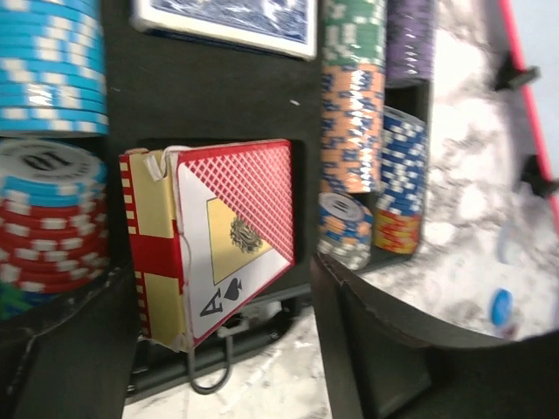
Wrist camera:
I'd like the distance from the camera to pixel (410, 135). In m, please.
0.242 m
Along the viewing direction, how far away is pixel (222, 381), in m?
0.218 m
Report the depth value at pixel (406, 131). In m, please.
0.241 m
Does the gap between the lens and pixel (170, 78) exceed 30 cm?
no
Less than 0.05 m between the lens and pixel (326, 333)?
no
